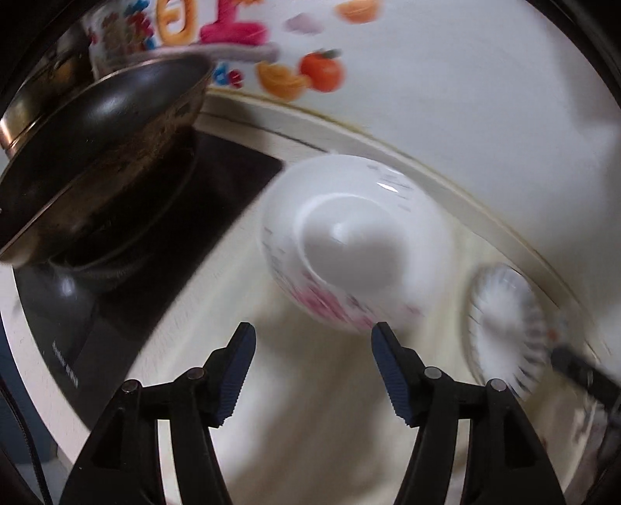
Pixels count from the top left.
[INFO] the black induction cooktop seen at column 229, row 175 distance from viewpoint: 273 mm
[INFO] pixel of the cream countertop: column 318, row 408
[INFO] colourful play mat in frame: N
